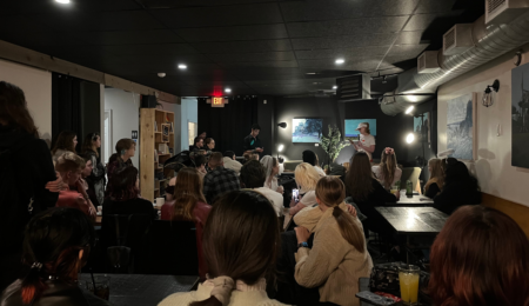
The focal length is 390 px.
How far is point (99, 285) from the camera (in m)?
1.562
